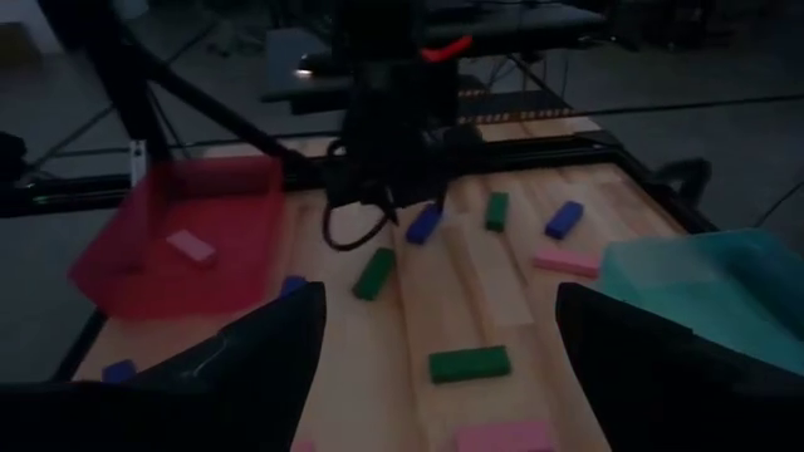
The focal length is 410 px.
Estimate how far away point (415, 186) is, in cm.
39.5
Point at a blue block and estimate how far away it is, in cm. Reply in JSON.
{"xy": [568, 215], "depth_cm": 55.3}
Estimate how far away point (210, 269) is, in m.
0.507
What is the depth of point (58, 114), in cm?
310.5
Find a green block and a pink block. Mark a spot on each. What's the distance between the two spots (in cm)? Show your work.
Green block: at (475, 363), depth ≈ 38.1 cm
Pink block: at (525, 432), depth ≈ 34.0 cm
Difference across the image ≈ 5.7 cm
Depth difference = 38.1 - 34.0 = 4.1 cm
Total distance = sqrt(difference across the image^2 + depth difference^2) = sqrt(5.7^2 + 4.1^2) = 7.0 cm
